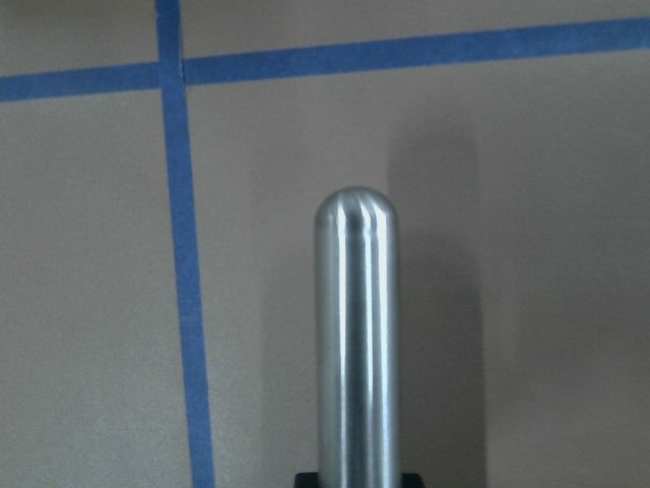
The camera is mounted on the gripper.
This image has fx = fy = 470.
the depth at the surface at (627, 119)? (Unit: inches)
6.0 inches
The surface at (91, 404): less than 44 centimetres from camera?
yes
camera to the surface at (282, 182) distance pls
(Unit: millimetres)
172 millimetres
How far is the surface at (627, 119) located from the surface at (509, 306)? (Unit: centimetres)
7.1 centimetres
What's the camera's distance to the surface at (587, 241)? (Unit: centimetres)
15.8 centimetres
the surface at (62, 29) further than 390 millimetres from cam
no
